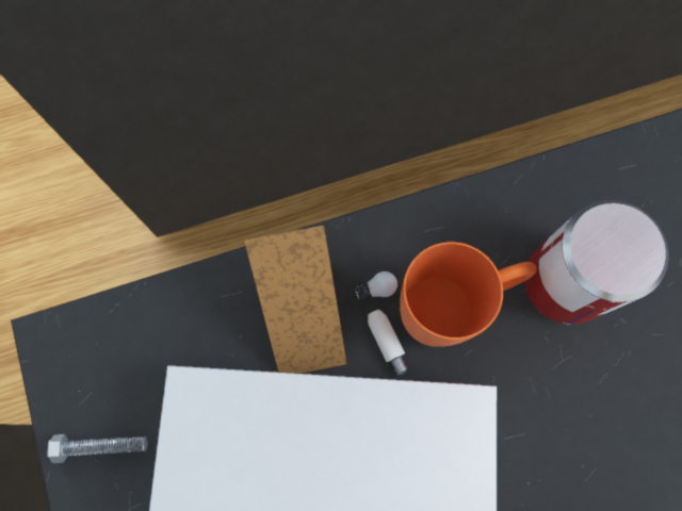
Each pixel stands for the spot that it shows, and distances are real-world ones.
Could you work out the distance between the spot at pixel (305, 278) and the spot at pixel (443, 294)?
0.135 metres
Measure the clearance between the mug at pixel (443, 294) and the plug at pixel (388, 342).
0.010 metres
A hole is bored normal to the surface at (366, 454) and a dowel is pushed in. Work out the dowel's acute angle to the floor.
90 deg
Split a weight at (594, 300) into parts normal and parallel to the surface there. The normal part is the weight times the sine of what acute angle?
1 deg
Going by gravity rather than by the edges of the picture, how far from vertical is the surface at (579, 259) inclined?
89 deg
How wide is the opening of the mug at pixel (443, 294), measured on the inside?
0.069 metres
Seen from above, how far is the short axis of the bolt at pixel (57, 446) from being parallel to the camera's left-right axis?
87 deg
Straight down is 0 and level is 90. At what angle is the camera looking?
15 deg
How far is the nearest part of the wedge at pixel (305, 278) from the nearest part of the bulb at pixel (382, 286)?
0.018 metres
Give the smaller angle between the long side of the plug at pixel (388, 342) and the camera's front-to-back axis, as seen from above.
25 deg
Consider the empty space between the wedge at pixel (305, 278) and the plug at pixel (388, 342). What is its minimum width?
0.024 metres
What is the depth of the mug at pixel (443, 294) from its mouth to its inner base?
0.086 metres
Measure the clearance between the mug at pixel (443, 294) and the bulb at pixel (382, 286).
0.007 metres
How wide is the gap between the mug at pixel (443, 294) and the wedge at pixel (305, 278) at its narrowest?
0.049 metres
